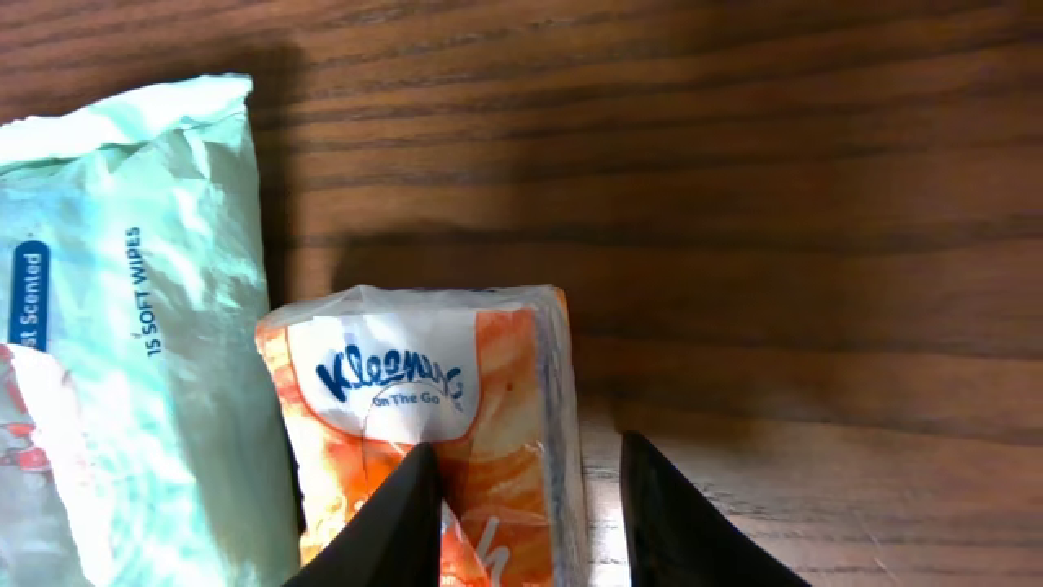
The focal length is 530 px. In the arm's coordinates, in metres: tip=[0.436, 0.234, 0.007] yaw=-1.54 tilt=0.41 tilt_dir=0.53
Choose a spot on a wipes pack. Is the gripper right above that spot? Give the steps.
Wipes pack: at (132, 294)
Going straight down, the gripper lands at: (515, 485)
Error right in the image ≈ -0.060 m
Error up in the image ≈ 0.035 m
Image right, in the arm's axes = (cos(yaw), sin(yaw)) = (cos(-1.54), sin(-1.54)) = (0.031, -1.000)
Image up, in the arm's axes = (-sin(yaw), cos(yaw)) = (1.000, 0.031)
Move = error right * image right + error up * image up = -0.060 * (0.031, -1.000) + 0.035 * (1.000, 0.031) = (0.033, 0.061) m
New position = tip + move = (0.436, 0.234) + (0.033, 0.061) = (0.469, 0.295) m
Length of the move = sqrt(0.033^2 + 0.061^2) = 0.069 m
Lined up (within 0.02 m)? 0.069 >= 0.02, so no
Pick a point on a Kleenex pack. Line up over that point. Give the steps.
Kleenex pack: at (426, 392)
Going straight down, the gripper lands at: (515, 485)
Error right in the image ≈ -0.012 m
Error up in the image ≈ 0.019 m
Image right, in the arm's axes = (cos(yaw), sin(yaw)) = (cos(-1.54), sin(-1.54)) = (0.031, -1.000)
Image up, in the arm's axes = (-sin(yaw), cos(yaw)) = (1.000, 0.031)
Move = error right * image right + error up * image up = -0.012 * (0.031, -1.000) + 0.019 * (1.000, 0.031) = (0.019, 0.013) m
New position = tip + move = (0.436, 0.234) + (0.019, 0.013) = (0.455, 0.247) m
Length of the move = sqrt(0.019^2 + 0.013^2) = 0.023 m
Lined up already (within 0.02 m)? 0.023 >= 0.02, so no
